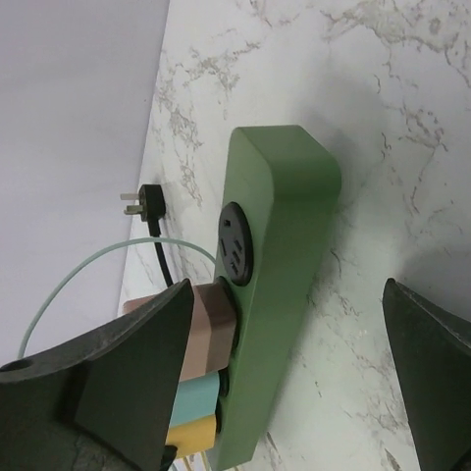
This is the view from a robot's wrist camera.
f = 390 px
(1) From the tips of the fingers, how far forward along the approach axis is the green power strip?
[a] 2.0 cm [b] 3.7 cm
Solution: [a]
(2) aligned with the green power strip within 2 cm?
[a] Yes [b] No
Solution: [b]
